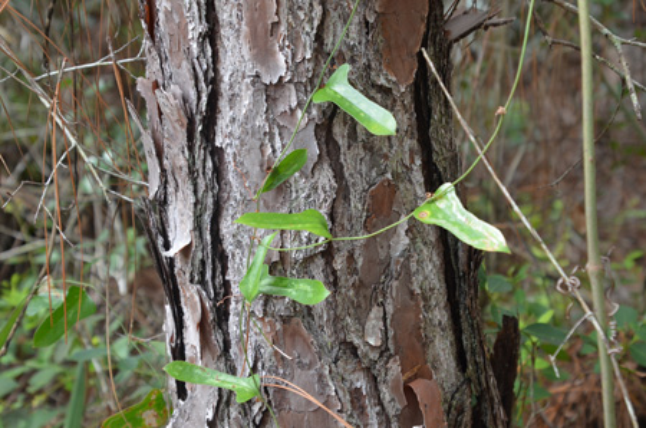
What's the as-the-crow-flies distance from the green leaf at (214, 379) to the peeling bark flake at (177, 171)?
6.9 inches.
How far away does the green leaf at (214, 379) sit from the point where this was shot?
28.4 inches.
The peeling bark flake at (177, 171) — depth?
29.6 inches.
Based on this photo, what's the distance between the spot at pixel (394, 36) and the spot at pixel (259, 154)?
5.8 inches.
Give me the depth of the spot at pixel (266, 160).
28.4 inches.
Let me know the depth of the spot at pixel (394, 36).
28.8 inches.
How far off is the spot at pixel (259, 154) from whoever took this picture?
28.4 inches.
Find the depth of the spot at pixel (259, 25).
27.8 inches.
